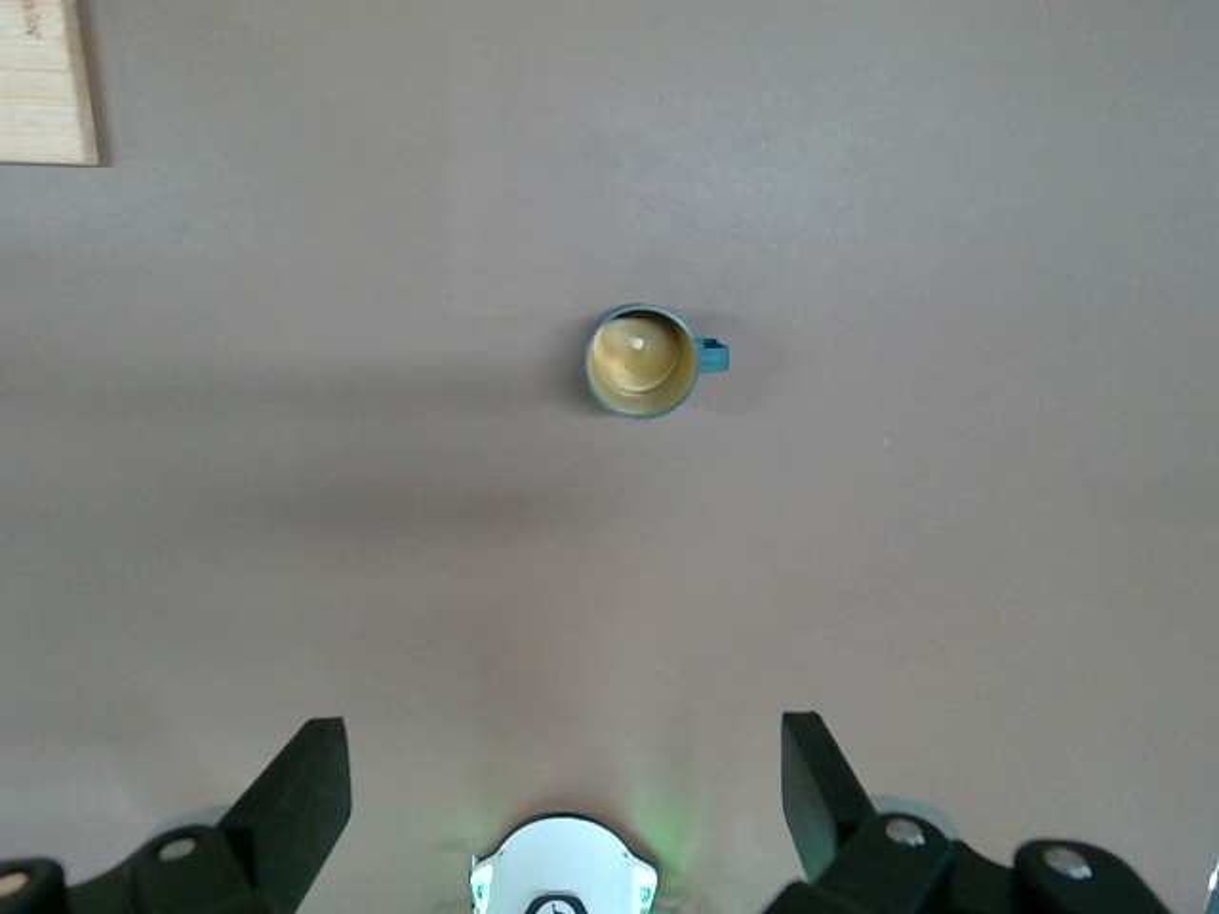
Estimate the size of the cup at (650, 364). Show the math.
Real span ≈ 9.0 cm
Endpoints: (619, 414), (680, 318)
Span in pixels = √((680 - 619)² + (414 - 318)²) = 114 px
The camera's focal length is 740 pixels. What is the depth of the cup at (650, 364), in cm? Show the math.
Distance = focal length × real span / span in pixels = 740 × 9.0 / 114 = 58.4 cm
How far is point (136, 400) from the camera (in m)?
0.623
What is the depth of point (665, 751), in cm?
71.7
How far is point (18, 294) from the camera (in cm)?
59.9
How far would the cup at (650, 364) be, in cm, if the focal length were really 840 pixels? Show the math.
Distance = focal length × real span / span in pixels = 840 × 9.0 / 114 = 66.3 cm
